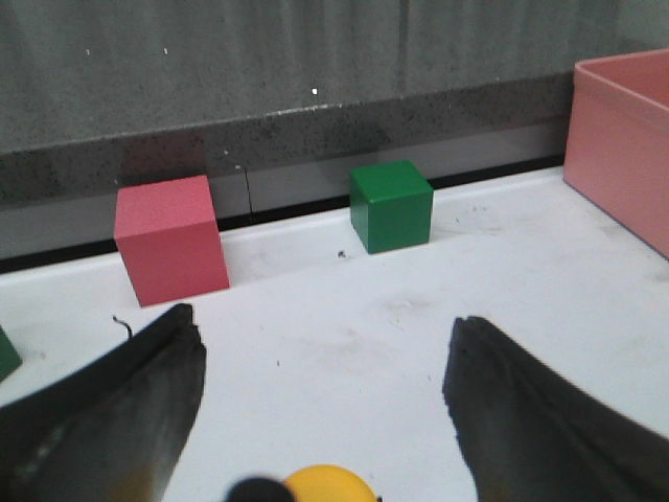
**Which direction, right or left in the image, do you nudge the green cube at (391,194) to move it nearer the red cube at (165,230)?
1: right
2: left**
2: left

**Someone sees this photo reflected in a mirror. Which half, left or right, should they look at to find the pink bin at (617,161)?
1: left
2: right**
1: left

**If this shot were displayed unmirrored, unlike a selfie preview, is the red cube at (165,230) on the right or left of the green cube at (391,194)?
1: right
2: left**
2: left

